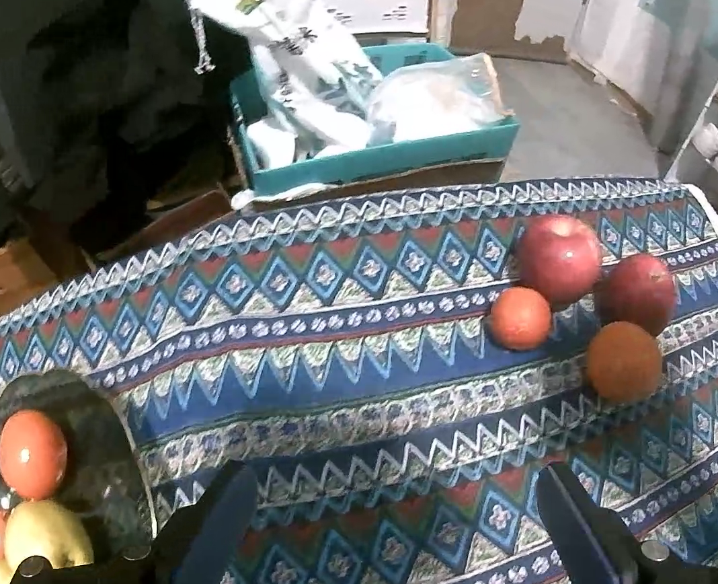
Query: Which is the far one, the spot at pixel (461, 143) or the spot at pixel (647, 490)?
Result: The spot at pixel (461, 143)
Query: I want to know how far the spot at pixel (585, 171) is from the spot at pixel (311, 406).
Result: 1.115 meters
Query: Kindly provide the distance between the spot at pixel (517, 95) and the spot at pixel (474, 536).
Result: 1.440 meters
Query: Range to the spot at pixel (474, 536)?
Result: 0.220 meters
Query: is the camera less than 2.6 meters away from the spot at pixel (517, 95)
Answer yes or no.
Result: Yes
